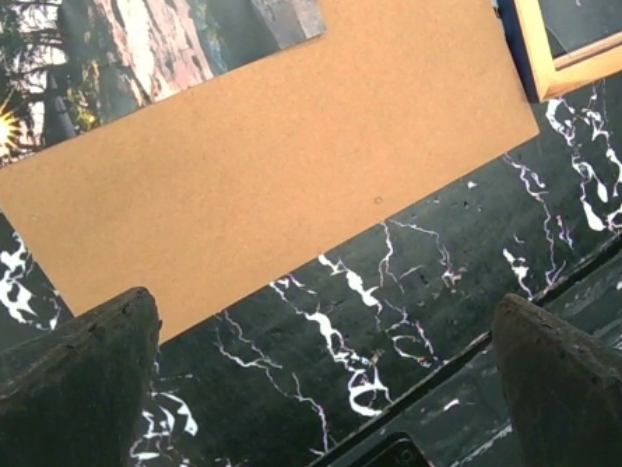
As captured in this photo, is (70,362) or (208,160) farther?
(208,160)

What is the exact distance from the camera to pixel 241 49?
335 mm

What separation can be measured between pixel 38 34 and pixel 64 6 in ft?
0.065

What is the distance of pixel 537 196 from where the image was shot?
0.397 metres

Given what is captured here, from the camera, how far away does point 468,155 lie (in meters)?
0.377

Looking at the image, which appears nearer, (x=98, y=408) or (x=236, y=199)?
(x=98, y=408)

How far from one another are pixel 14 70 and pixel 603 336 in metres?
0.419

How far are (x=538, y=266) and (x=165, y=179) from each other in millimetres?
254

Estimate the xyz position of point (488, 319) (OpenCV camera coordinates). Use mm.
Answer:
(123, 59, 412)

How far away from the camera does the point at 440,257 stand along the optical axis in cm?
39.4

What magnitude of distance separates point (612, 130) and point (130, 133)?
31.0cm

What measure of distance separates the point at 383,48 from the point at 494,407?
0.264 m

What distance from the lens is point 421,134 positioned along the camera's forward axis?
367 millimetres

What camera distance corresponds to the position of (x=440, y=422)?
1.399ft

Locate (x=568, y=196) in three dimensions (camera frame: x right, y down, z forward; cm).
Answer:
(17.5, -2.5, 40.2)

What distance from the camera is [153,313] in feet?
0.491

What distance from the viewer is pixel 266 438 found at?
0.399 metres

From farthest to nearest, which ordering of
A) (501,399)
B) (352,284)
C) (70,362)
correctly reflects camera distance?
1. (501,399)
2. (352,284)
3. (70,362)

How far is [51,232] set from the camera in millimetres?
339

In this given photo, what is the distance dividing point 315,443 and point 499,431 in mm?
138

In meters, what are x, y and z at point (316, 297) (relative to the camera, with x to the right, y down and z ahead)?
(0.004, 0.040, 0.382)

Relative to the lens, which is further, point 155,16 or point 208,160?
point 208,160

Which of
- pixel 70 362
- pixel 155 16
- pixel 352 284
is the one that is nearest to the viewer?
pixel 70 362
